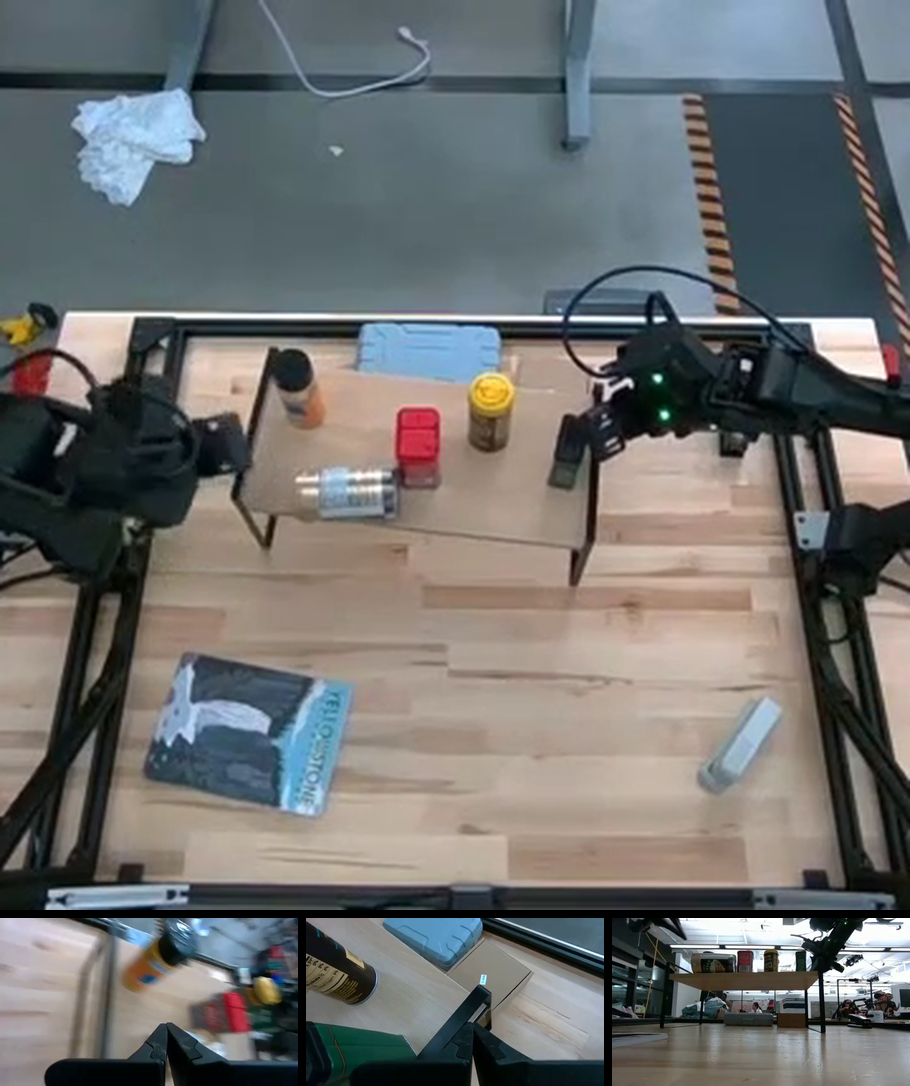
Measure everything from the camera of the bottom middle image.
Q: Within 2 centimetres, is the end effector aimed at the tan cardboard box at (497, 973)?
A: No.
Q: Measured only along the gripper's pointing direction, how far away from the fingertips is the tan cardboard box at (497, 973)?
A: Approximately 14.7 centimetres.
